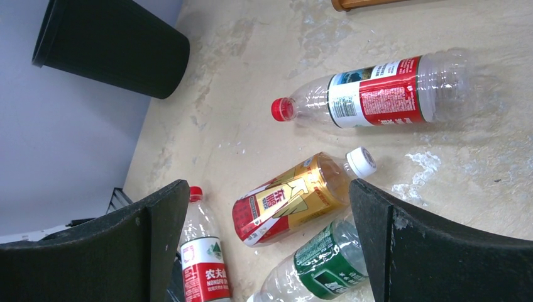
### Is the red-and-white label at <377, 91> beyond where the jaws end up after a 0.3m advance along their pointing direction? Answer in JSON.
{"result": false}

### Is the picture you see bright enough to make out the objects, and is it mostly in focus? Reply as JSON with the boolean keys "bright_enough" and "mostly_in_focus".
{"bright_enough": true, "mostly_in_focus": true}

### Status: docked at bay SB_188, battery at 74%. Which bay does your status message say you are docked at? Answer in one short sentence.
I am docked at bay SB_188.

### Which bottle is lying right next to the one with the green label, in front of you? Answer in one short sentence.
The bottle with the white cap and the gold-and-red label is next to it.

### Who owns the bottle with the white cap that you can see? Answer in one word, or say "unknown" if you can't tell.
Unknown

